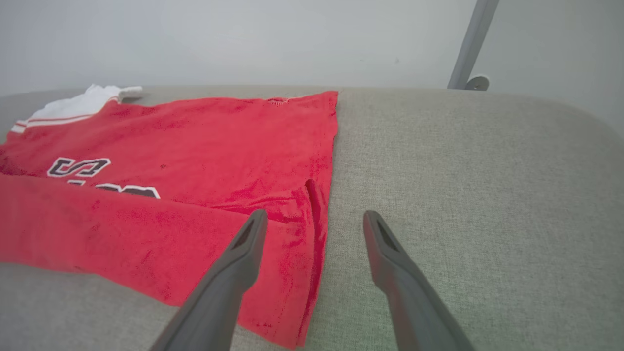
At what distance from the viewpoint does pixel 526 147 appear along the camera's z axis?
22.7cm

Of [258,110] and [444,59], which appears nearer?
[258,110]

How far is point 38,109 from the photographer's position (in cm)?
35.4

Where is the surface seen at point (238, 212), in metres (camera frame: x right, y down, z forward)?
(-0.057, 0.029, 0.187)

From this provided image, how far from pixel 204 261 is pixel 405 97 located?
10.60 inches

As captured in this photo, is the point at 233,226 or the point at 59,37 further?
the point at 59,37

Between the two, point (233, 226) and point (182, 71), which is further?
point (182, 71)

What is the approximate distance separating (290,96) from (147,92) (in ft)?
0.711

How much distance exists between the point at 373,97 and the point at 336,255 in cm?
20.3

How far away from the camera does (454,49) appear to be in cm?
41.7

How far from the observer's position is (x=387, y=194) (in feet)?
0.653

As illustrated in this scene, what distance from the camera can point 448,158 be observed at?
0.724ft

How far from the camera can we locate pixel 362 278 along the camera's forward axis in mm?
160

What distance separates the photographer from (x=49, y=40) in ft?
1.649

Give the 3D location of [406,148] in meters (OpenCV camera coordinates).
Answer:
(0.090, -0.025, 0.231)

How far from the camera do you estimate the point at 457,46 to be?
41.2 cm

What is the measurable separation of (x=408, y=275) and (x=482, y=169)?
0.605 ft

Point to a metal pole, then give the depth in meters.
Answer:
[471, 42], 0.407 meters
